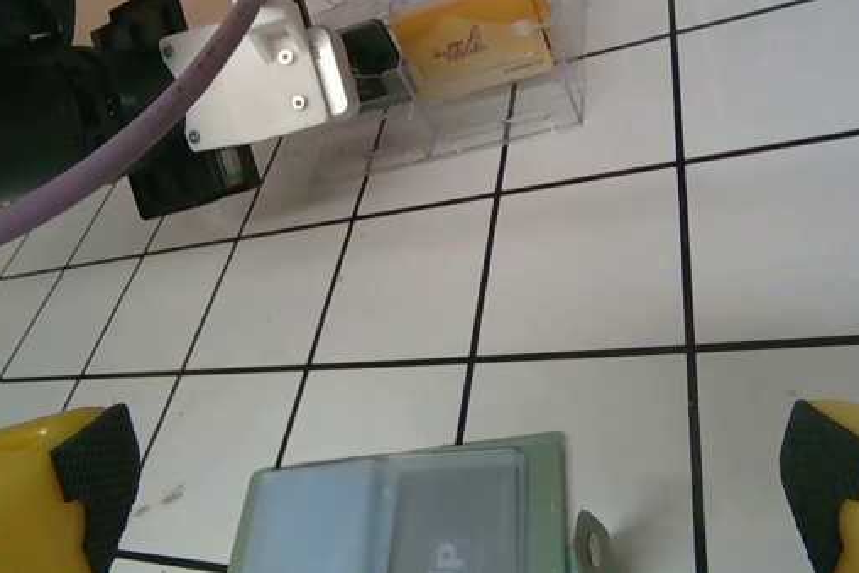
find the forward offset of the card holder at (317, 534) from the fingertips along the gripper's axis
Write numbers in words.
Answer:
Thirteen centimetres.
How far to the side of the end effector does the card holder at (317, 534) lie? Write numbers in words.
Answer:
Six centimetres left.
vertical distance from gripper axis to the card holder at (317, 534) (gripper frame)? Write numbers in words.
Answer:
Nineteen centimetres down.
